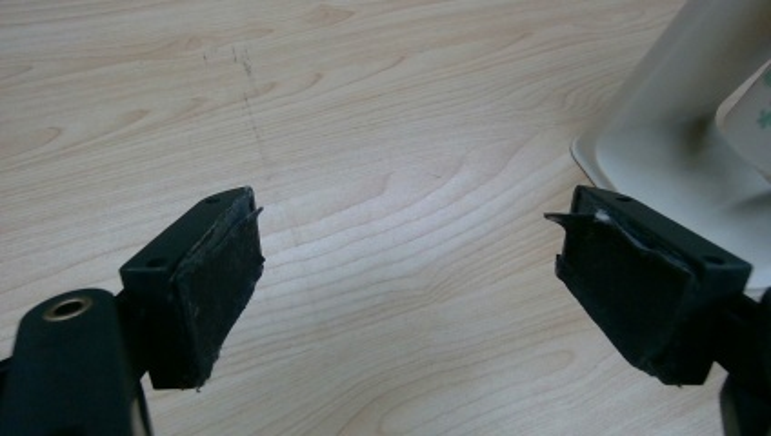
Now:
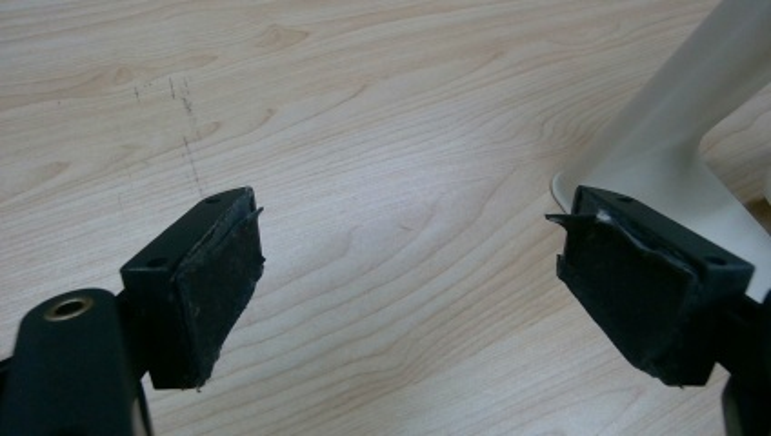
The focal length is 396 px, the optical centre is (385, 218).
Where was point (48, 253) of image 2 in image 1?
[131, 179]
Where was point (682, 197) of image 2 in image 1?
[698, 160]
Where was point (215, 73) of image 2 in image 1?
[271, 43]
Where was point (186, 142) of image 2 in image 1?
[246, 98]
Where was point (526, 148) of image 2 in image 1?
[549, 114]
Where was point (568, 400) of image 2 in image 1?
[580, 327]
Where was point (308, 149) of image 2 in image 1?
[351, 108]
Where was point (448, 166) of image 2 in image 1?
[476, 126]
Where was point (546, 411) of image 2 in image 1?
[559, 335]
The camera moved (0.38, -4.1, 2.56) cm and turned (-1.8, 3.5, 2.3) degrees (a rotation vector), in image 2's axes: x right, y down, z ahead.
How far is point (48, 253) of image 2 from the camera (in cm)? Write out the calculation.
Same point in image 1: (131, 179)
Lens distortion: small
Without the rotation = (131, 179) rotated by (1.8, -3.5, -2.3) degrees = (93, 176)
Parallax in y = 176 - 253 = -77 px
Pixels from centre = 176 - 218 = -42 px
Depth = (focal length × move down - pixels from centre × move ahead) / parallax = (396 × (-4.1) - (-42) × 2.56) / (-77) = (-1623.6 - (-107.52)) / (-77) = -1516.08 / (-77) = 19.7 cm
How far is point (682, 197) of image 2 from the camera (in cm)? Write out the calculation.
Same point in image 1: (698, 160)
Lens distortion: small
Without the rotation = (698, 160) rotated by (1.8, -3.5, -2.3) degrees = (659, 139)
Parallax in y = 139 - 197 = -58 px
Pixels from centre = 139 - 218 = -79 px
Depth = (focal length × move down - pixels from centre × move ahead) / parallax = (396 × (-4.1) - (-79) × 2.56) / (-58) = (-1623.6 - (-202.24)) / (-58) = -1421.36 / (-58) = 24.5 cm
